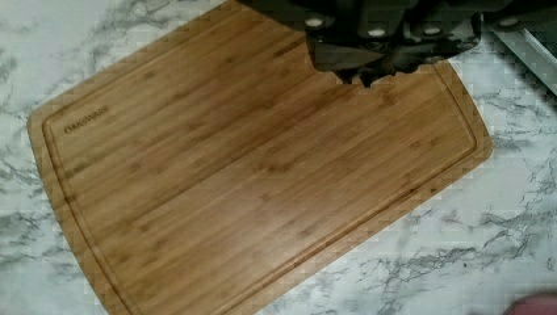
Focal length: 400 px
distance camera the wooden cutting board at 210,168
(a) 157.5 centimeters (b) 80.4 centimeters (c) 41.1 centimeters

(c)

